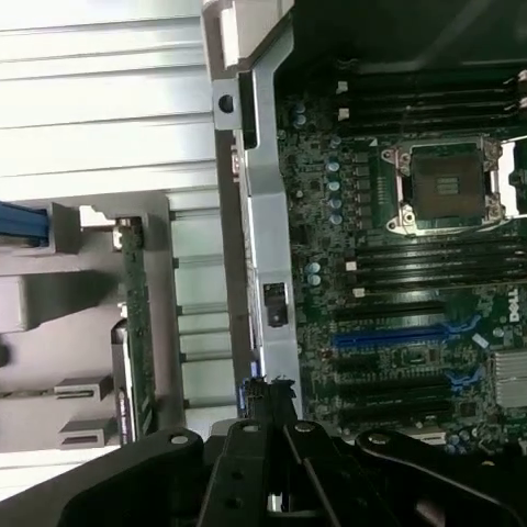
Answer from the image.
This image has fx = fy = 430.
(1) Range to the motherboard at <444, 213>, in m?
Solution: Around 0.345 metres.
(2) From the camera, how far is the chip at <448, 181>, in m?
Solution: 0.344 metres, roughly.
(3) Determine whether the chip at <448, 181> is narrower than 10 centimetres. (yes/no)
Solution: Yes.
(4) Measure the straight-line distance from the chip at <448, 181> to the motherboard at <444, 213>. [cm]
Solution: About 2.6 centimetres, straight-line.
